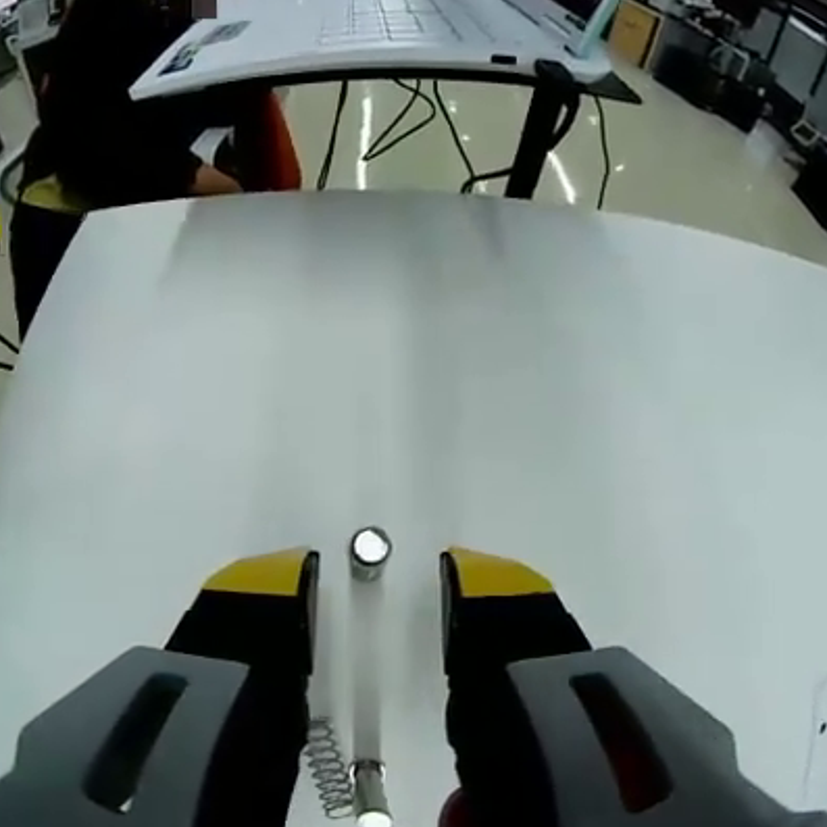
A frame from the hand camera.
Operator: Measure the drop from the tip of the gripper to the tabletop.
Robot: 70 mm
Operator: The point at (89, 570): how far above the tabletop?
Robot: 0 mm
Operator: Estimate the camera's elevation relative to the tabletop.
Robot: 209 mm
